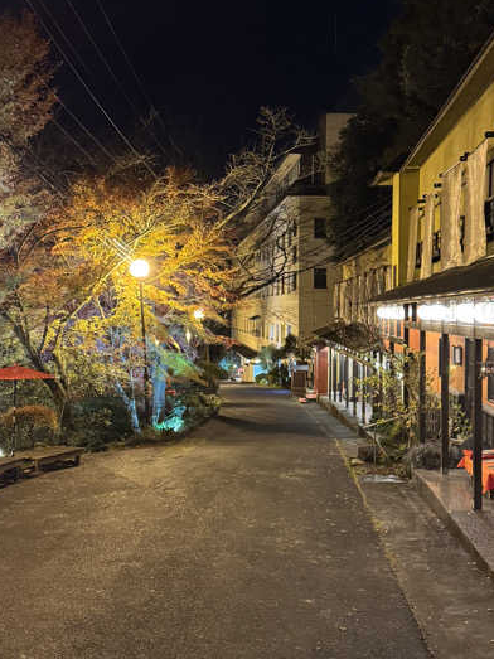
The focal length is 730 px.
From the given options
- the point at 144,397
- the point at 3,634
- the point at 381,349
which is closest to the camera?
the point at 3,634

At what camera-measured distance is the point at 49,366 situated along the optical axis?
23.8m

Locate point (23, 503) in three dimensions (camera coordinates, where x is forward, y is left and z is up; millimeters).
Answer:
(13487, 4016, -3139)

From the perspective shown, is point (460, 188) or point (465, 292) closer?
point (465, 292)

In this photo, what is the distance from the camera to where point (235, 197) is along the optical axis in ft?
93.4

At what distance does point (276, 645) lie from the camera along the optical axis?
700 centimetres

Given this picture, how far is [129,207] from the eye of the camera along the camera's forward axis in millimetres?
24319

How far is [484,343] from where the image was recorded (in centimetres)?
1585

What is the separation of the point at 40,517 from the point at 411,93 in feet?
76.6

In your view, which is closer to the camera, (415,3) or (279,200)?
(415,3)

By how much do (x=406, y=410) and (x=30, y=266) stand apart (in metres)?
11.3

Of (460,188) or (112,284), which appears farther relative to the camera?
(112,284)

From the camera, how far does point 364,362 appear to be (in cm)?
2039

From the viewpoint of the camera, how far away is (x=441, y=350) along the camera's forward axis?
44.4ft

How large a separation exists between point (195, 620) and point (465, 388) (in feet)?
35.0

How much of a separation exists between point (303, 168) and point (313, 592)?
45317 mm

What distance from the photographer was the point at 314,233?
47031mm

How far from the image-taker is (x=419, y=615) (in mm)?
7770

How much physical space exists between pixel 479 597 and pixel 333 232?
3577 centimetres

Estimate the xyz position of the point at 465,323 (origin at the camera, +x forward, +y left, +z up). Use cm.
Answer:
(1192, -366, 11)

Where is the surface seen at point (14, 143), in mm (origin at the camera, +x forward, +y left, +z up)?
(20921, 6504, 5266)

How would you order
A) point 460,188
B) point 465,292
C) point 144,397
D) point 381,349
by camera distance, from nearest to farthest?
point 465,292, point 460,188, point 381,349, point 144,397

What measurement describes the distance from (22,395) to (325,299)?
26.7 meters
